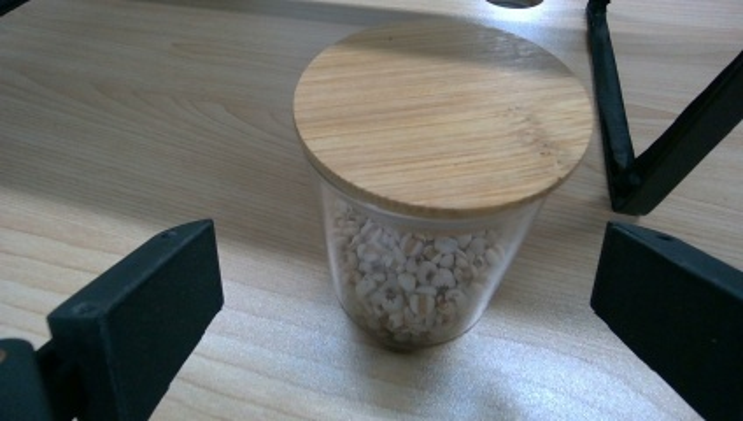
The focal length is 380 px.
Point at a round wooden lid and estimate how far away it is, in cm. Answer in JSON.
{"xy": [444, 111], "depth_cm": 10.0}
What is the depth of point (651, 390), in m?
0.136
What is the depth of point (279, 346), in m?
0.152
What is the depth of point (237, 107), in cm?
25.6
